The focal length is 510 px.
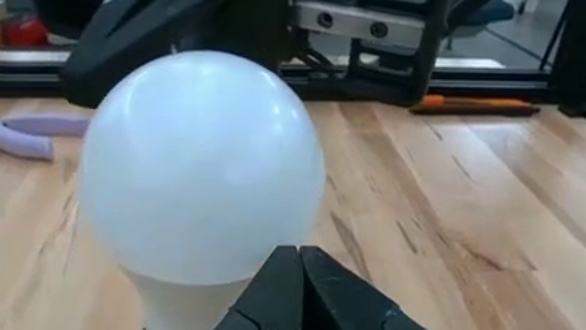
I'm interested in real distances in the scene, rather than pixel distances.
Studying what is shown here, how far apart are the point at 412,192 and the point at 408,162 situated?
0.173ft

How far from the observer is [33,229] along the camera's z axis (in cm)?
32.2

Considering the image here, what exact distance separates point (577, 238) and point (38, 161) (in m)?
0.412

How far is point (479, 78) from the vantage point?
606 millimetres

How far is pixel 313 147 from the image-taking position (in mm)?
115

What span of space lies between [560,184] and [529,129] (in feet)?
0.374

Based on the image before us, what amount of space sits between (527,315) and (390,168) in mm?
173

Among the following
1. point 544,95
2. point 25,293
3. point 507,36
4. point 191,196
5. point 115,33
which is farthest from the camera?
point 507,36

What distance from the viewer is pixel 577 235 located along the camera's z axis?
0.356 meters

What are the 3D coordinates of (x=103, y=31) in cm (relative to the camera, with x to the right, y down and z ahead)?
(-5.8, -4.1, 15.2)

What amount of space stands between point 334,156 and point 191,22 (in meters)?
0.292

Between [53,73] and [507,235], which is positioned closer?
[507,235]

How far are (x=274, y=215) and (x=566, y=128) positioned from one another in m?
0.514

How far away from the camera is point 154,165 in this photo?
0.322 ft

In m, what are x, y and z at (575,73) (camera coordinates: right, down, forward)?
(0.307, -0.099, 0.573)

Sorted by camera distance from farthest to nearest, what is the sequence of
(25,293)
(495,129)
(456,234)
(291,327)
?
(495,129) > (456,234) > (25,293) > (291,327)

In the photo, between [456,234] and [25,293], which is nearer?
[25,293]

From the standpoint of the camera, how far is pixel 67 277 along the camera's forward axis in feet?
0.926

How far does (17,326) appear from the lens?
0.811ft

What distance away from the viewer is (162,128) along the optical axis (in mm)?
100

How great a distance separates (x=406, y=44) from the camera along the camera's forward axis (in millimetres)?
182

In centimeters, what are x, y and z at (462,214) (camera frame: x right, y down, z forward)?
(12.2, 3.6, 37.2)

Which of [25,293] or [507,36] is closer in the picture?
[25,293]
